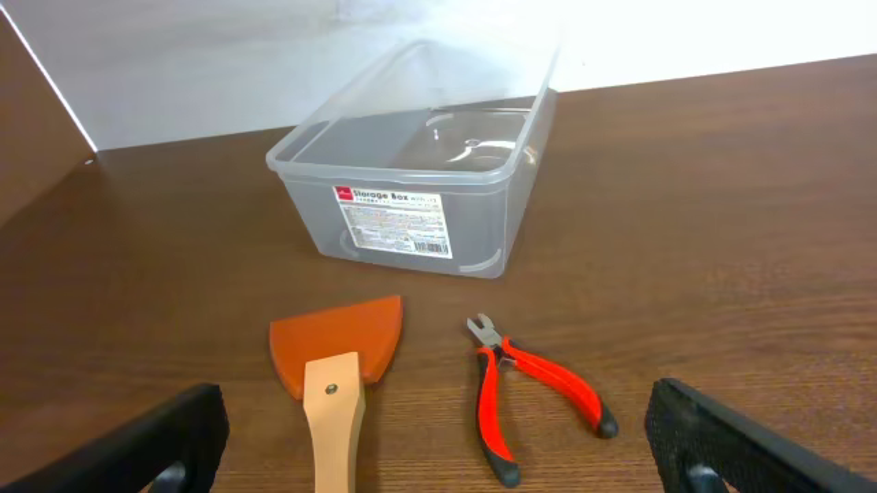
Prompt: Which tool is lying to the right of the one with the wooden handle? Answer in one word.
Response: Pliers

Prompt: Work out how much the end effector should move sideways and vertically to point at the pale wooden handle seen at x=335, y=418. Reply in plain English.
Response: The sideways and vertical offset from the gripper's axis to the pale wooden handle seen at x=335, y=418 is 5.9 centimeters left and 12.6 centimeters down.

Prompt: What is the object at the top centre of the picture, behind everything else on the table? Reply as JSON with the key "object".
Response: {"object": "clear plastic storage box"}

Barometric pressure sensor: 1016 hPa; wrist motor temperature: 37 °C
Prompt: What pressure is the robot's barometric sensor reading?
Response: 1016 hPa

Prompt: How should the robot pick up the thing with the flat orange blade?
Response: Grip it firmly by its wooden handle and lift it without bending the orange blade.

